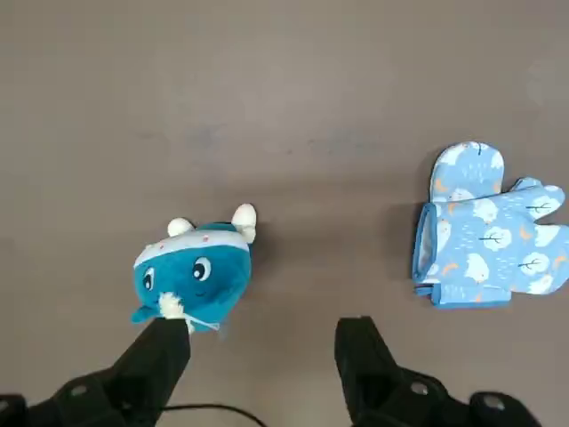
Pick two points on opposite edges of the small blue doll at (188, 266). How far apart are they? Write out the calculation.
Real span ≈ 13.4 cm
Edges: (134, 264), (250, 270)
Span in pixels = √((250 − 134)² + (270 − 264)²) = 116 px
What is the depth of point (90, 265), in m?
0.547
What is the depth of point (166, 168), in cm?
51.3
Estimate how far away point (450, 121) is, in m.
0.505
